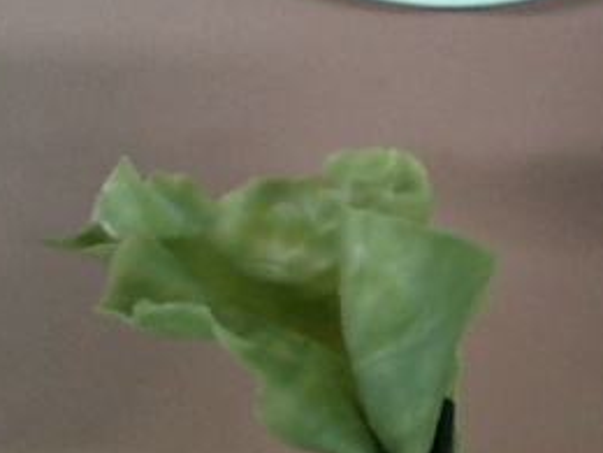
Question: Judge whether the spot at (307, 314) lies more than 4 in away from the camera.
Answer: yes

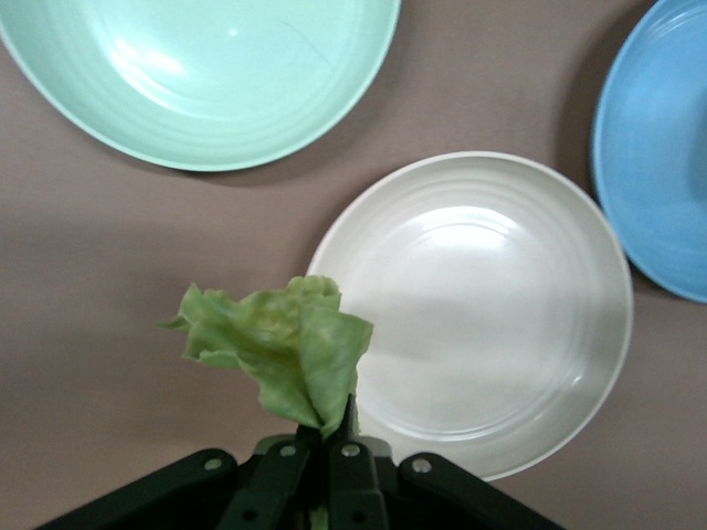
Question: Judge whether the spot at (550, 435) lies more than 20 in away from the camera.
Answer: no

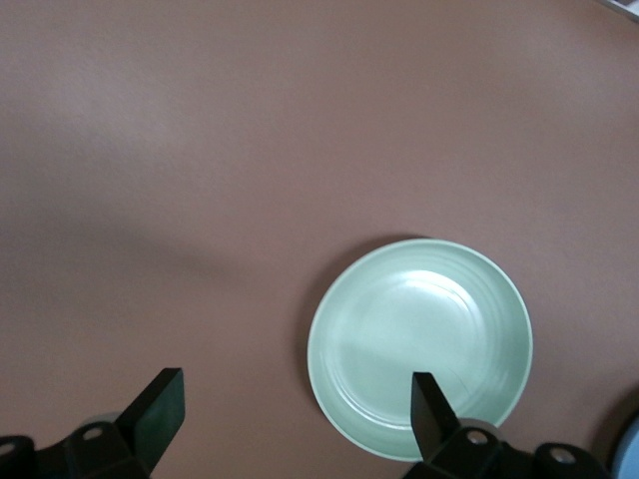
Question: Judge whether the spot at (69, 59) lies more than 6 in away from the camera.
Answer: yes

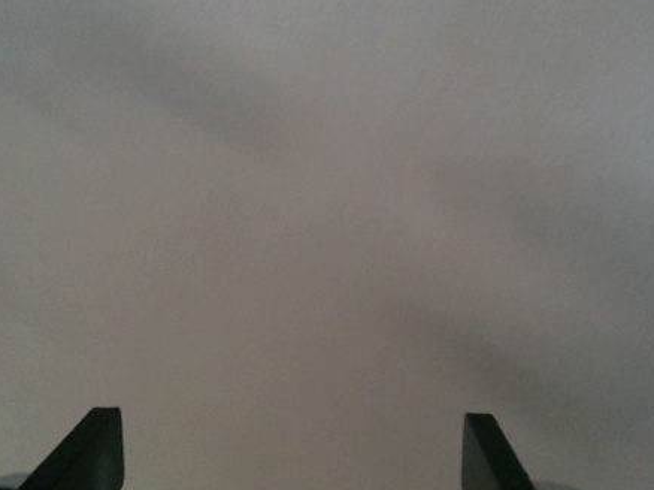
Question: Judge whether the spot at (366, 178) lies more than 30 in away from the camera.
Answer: no

